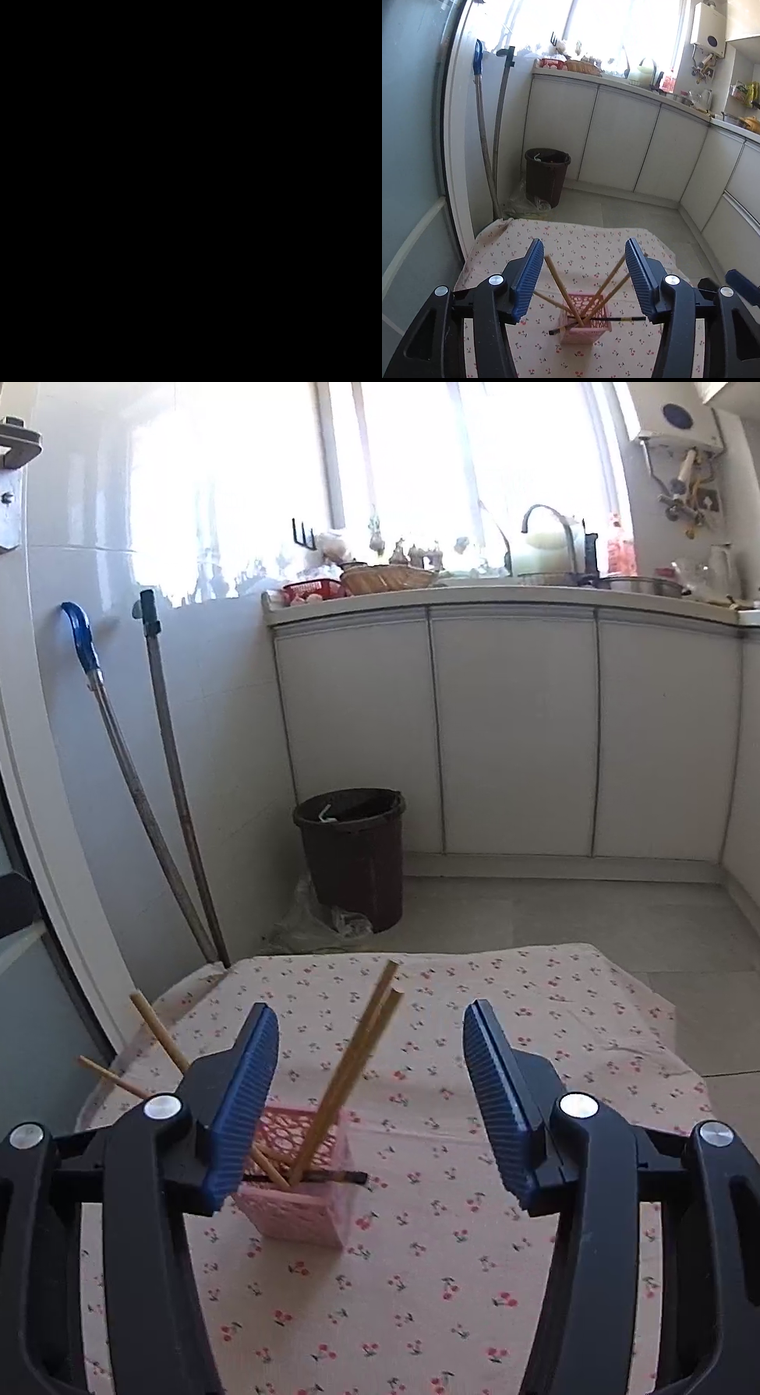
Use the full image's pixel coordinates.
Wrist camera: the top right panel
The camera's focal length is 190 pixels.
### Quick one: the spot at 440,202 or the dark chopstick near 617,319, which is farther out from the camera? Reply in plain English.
Of the dark chopstick near 617,319 and the spot at 440,202, the one farther from the camera is the spot at 440,202.

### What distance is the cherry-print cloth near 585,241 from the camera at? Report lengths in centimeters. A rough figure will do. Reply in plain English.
Looking through the camera, the cherry-print cloth near 585,241 is about 56cm away.

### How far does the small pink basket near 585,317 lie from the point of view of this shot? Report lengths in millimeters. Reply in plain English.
Along the camera's viewing axis, the small pink basket near 585,317 is 281mm out.

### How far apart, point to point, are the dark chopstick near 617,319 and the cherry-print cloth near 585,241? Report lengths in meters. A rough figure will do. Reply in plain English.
The distance separating the dark chopstick near 617,319 and the cherry-print cloth near 585,241 is roughly 0.32m.

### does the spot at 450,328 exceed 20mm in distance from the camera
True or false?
True

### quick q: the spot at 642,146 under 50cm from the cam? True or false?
False

